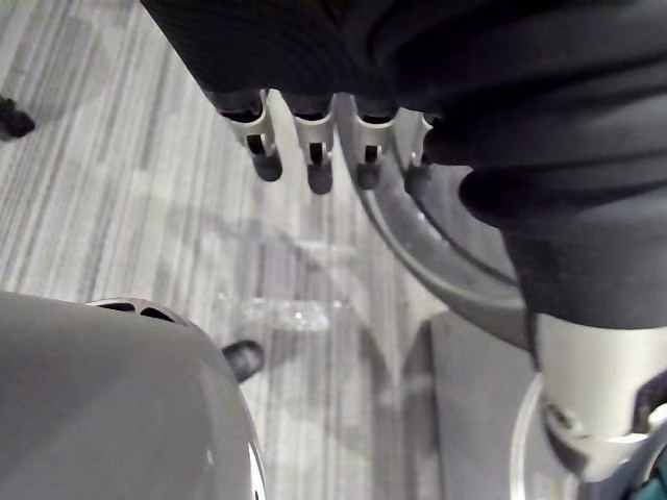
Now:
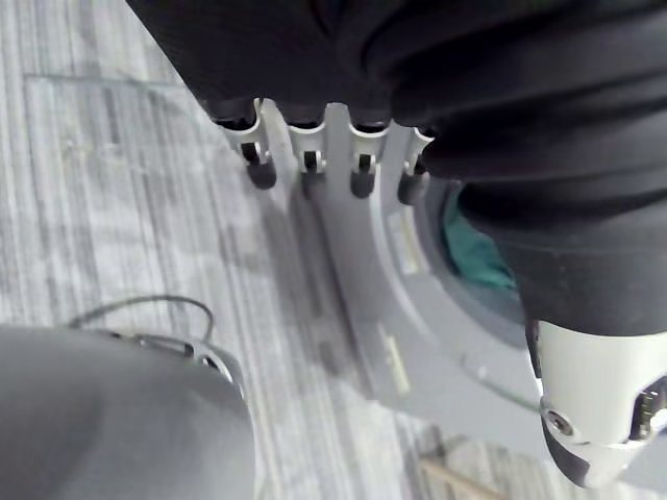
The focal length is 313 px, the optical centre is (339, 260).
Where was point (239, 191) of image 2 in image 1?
[349, 346]
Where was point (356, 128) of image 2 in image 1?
on the gripper
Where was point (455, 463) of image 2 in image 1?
out of view
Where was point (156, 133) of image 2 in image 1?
[287, 282]
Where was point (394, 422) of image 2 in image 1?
out of view
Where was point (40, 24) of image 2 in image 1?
[214, 175]
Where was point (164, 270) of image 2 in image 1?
[263, 430]
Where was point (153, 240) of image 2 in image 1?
[261, 394]
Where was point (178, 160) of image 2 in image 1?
[300, 310]
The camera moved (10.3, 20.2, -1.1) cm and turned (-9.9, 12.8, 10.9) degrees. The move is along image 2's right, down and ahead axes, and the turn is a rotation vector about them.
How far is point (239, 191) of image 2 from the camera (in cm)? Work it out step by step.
In image 1: (349, 346)
Lens distortion: small
With the camera's turn undone = (349, 346) rotated by (9.9, -12.8, -10.9) degrees = (290, 294)
Shift in y = 294 - 191 = 103 px
Pixels from centre = 294 - 260 = 34 px
Depth = (focal length * move down - pixels from centre * move ahead) / shift = (313 * 20.2 - 34 * (-1.1)) / 103 = (6322.6 - (-37.4)) / 103 = 6360 / 103 = 61.7 cm
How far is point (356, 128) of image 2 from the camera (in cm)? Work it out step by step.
In image 1: it moves with the camera, so can't triangulate
Estimated depth ≈ 11.2 cm
